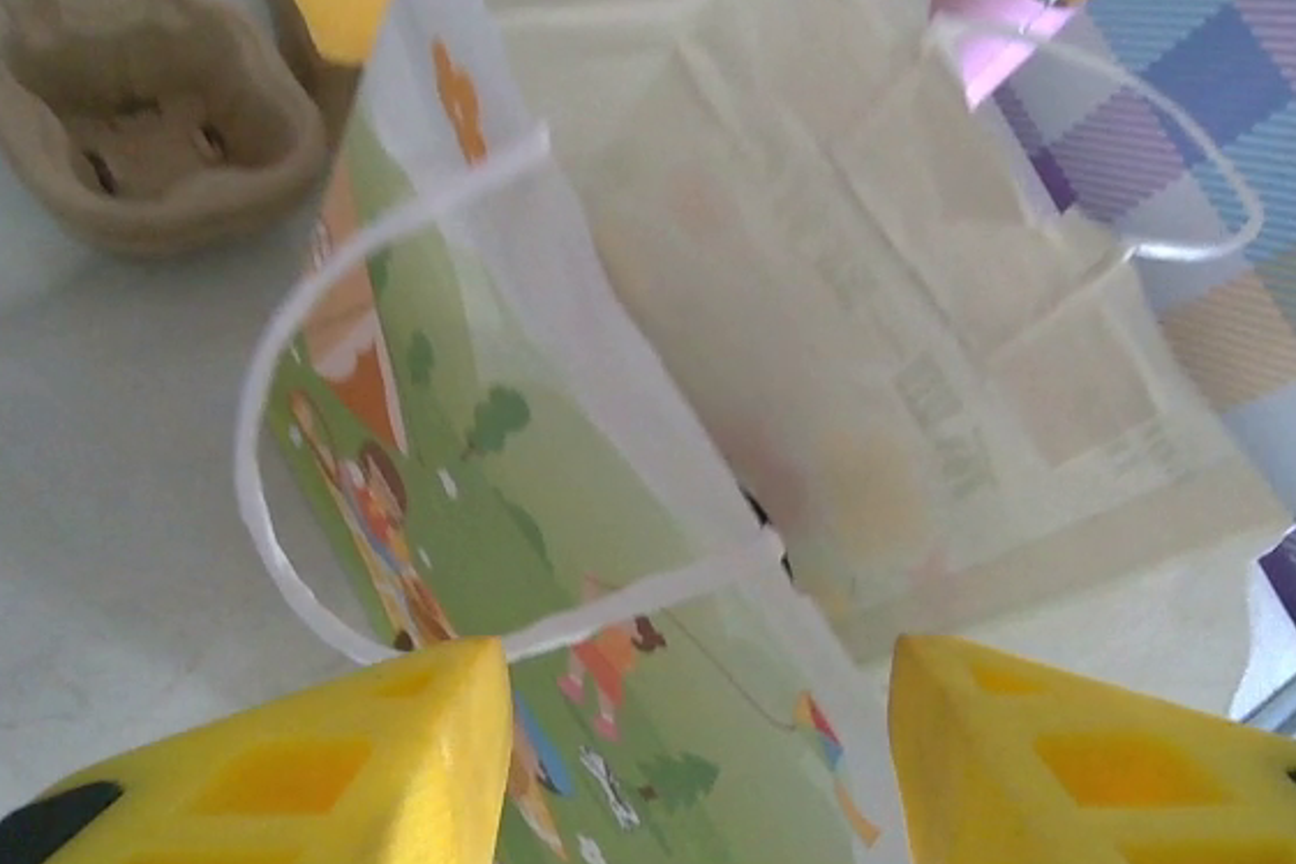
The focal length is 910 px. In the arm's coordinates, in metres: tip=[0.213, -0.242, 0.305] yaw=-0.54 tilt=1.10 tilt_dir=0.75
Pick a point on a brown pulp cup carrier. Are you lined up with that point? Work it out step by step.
Brown pulp cup carrier: pixel (153, 118)
Where the gripper would land if lowered straight down: (287, 853)
Gap right in the picture ≈ -0.118 m
Gap up in the picture ≈ 0.266 m
Picture right, in the arm's axes = (cos(yaw), sin(yaw)) = (cos(-0.54), sin(-0.54)) = (0.858, -0.514)
Picture up, in the arm's axes = (-sin(yaw), cos(yaw)) = (0.514, 0.858)
Move = gap right × picture right + gap up × picture up = -0.118 × (0.858, -0.514) + 0.266 × (0.514, 0.858) = (0.035, 0.289) m
New position = tip + move = (0.213, -0.242) + (0.035, 0.289) = (0.248, 0.047) m
Distance to move = √(0.035² + 0.289²) = 0.291 m
Lined up (within 0.02 m)? 0.291 ≥ 0.02, so no
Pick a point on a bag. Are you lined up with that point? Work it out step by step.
Bag: pixel (922, 361)
Where the gripper would land if lowered straight down: (287, 853)
Gap right in the picture ≈ 0.127 m
Gap up in the picture ≈ 0.124 m
Picture right, in the arm's axes = (cos(yaw), sin(yaw)) = (cos(-0.54), sin(-0.54)) = (0.858, -0.514)
Picture up, in the arm's axes = (-sin(yaw), cos(yaw)) = (0.514, 0.858)
Move = gap right × picture right + gap up × picture up = 0.127 × (0.858, -0.514) + 0.124 × (0.514, 0.858) = (0.173, 0.041) m
New position = tip + move = (0.213, -0.242) + (0.173, 0.041) = (0.386, -0.201) m
Distance to move = √(0.173² + 0.041²) = 0.178 m
Lined up (within 0.02 m)? 0.178 ≥ 0.02, so no
